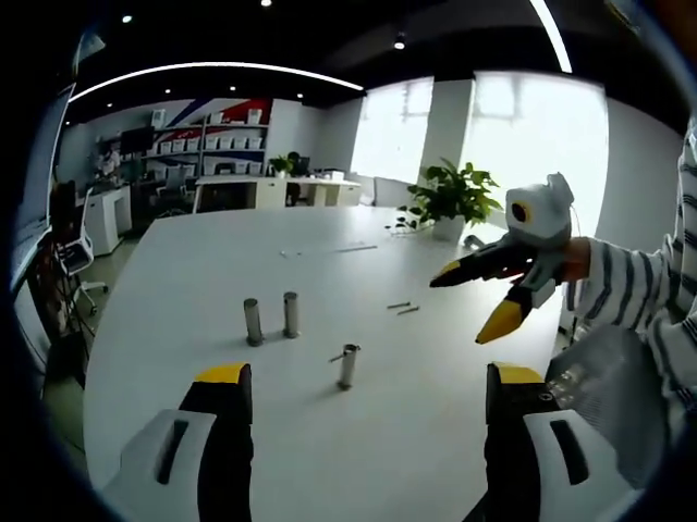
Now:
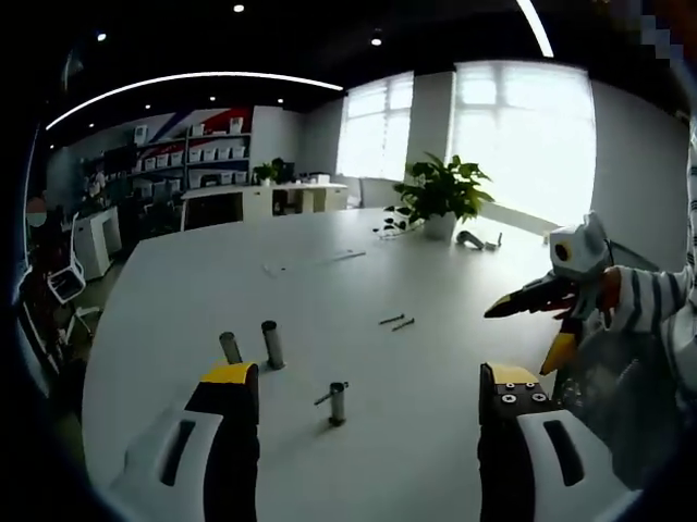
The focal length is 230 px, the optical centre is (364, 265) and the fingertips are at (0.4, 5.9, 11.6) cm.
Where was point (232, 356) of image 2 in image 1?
[253, 321]
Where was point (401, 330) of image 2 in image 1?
[406, 314]
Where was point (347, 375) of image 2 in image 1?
[359, 342]
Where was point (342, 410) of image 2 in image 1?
[353, 372]
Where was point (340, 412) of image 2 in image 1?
[350, 375]
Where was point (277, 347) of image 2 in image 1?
[294, 317]
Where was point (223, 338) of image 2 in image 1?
[246, 304]
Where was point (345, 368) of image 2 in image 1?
[355, 340]
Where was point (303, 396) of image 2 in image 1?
[317, 359]
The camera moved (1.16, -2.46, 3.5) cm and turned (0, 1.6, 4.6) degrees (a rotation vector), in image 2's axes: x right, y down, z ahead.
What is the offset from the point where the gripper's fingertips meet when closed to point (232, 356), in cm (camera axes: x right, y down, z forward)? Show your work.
Match in image 1: (253, 321)
Lens distortion: too large to triangulate
Depth by eye ≈ 21.9 cm
Right of the camera ≈ -15.1 cm
Down from the camera ≈ 10.6 cm
From the fingertips = (right, down, depth) − fingertips = (-15.1, 10.6, 21.9) − (0.4, 5.9, 11.6) = (-15.5, 4.7, 10.3) cm
If I closed now, would that point be between the fingertips? no
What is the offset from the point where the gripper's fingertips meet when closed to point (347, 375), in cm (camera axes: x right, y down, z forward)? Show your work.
Match in image 1: (359, 342)
Lens distortion: too large to triangulate
Depth by eye ≈ 27.0 cm
Right of the camera ≈ -2.1 cm
Down from the camera ≈ 14.2 cm
From the fingertips = (right, down, depth) − fingertips = (-2.1, 14.2, 27.0) − (0.4, 5.9, 11.6) = (-2.5, 8.3, 15.4) cm
If I closed now, would that point be between the fingertips? no
